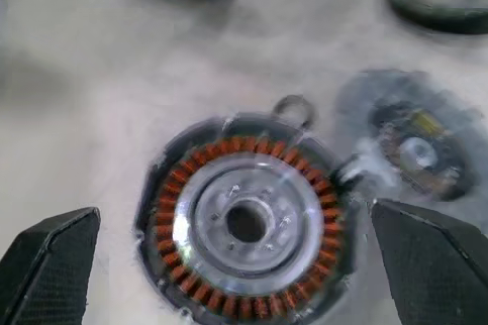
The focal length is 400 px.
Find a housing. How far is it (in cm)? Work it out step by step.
Position in the image: (248, 221)
Edges: (141, 258), (348, 198)
Size in the image = sqrt((348 - 141)^2 + (258 - 198)^2) = 216 px
Real size ≈ 9.2 cm
Distance from the camera = focal length * real size / size in the image = 400 * 9.2 / 216 = 17.0 cm
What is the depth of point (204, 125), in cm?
19.1
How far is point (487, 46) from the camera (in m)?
0.213
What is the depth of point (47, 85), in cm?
21.8
